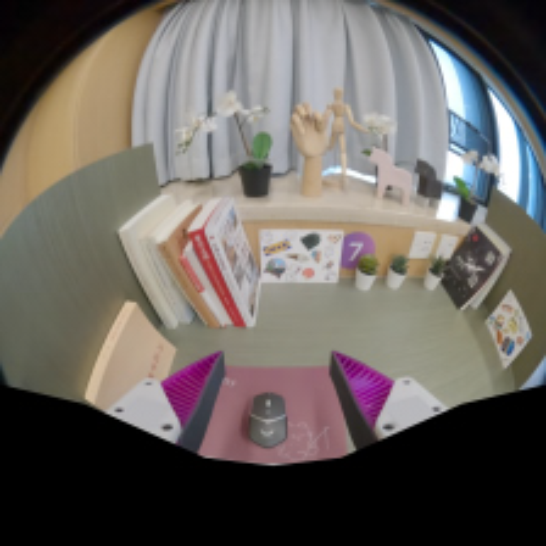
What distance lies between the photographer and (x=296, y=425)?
0.963 feet

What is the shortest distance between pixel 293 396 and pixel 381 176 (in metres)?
0.59

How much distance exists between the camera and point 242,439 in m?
0.27

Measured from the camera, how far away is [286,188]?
0.59m

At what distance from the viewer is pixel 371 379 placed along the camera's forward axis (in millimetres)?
104

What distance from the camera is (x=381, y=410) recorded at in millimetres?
72

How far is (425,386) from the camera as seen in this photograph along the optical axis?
31.2 centimetres

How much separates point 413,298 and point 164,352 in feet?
2.15

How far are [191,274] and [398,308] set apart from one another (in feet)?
1.68

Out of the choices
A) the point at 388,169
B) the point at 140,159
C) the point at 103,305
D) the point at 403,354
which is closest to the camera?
the point at 103,305

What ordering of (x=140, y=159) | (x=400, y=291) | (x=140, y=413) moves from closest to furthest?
(x=140, y=413)
(x=140, y=159)
(x=400, y=291)

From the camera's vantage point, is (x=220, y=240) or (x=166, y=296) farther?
(x=166, y=296)

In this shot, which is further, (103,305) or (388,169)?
(388,169)

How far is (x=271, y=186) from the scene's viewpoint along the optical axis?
0.62 m

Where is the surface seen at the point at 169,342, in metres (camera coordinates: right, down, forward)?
(-0.241, 0.163, 0.434)

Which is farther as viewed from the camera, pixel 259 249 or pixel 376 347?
pixel 259 249

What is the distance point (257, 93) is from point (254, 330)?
2.536 feet

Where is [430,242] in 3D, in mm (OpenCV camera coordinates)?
(474, -90, 511)

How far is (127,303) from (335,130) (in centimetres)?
67.4

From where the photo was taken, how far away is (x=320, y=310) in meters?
0.51

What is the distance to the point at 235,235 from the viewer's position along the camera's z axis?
446mm

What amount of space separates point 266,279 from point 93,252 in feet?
1.44

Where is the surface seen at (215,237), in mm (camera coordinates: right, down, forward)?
(-94, -56, 336)
